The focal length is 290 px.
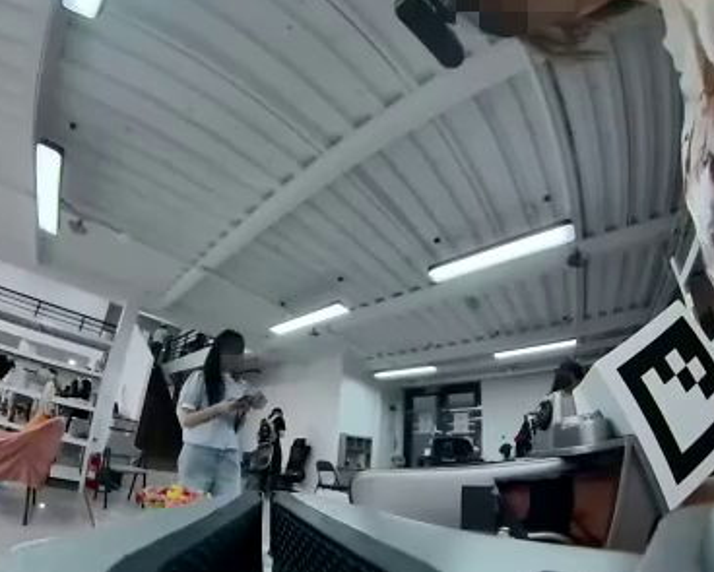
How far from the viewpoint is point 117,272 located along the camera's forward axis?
3186 millimetres

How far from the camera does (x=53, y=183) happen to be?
1448 mm

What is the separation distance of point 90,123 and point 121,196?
810 mm

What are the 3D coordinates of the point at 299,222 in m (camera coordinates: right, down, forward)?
(-0.512, -0.607, 2.741)

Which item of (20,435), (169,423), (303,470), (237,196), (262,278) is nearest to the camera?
(20,435)

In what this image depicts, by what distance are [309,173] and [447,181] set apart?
41.93 inches

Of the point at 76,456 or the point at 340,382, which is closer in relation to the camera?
the point at 76,456

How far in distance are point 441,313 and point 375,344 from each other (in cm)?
149.5

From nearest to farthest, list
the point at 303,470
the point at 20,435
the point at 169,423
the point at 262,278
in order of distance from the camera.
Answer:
the point at 20,435, the point at 262,278, the point at 303,470, the point at 169,423

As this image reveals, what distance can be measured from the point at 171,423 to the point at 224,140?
262.41 inches

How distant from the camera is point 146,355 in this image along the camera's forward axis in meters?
5.259

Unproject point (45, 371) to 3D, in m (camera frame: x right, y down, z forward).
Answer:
(-3.490, 0.808, 2.017)

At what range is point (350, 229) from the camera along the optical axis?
9.413 ft

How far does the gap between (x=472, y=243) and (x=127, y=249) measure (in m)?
3.788

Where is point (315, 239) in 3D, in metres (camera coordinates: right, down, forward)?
(-0.402, -0.471, 2.963)

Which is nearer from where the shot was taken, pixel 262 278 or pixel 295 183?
pixel 295 183

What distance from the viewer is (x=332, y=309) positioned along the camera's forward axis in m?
3.284

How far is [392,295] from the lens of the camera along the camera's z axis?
3.900 metres

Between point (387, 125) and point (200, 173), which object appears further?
point (200, 173)

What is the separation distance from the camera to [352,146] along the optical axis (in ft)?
6.649

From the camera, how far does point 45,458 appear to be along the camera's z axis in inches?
43.03

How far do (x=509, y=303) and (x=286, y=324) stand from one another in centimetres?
297.4

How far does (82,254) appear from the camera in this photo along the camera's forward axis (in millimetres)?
2755
